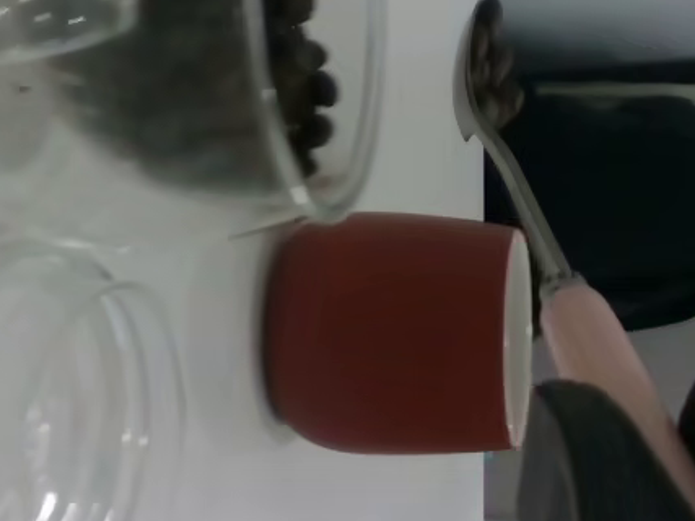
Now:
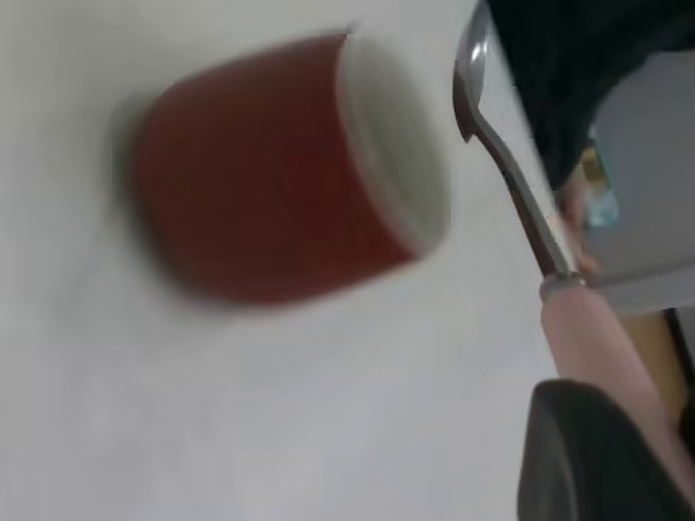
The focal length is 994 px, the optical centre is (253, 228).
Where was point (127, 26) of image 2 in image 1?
hidden
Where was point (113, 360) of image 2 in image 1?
[228, 440]
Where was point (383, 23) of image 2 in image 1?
hidden
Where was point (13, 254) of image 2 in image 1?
[201, 317]
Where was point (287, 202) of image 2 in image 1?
[433, 357]
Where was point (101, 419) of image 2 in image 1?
[210, 490]
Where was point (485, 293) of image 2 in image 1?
[434, 489]
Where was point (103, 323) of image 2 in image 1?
[231, 403]
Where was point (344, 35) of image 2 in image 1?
[510, 234]
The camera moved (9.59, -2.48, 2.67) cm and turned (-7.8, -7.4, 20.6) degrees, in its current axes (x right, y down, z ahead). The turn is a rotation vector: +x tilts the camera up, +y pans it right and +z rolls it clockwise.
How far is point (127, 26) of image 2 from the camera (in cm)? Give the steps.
In image 1: hidden, so can't triangulate
Estimated depth ≈ 37.1 cm
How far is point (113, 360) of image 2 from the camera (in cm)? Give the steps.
In image 1: (228, 440)
Lens distortion: small
Corrected for the turn = (228, 440) rotated by (7.8, 7.4, -20.6) degrees = (405, 278)
Disparity in x = 405 − 113 = 292 px
Pixels from centre = 405 − 253 = 152 px
Depth = (focal length × move right − pixels from centre × move ahead) / disparity = (994 × 9.59 − 152 × 2.67) / 292 = (9532.46 − 405.84) / 292 = 9126.62 / 292 = 31.3 cm
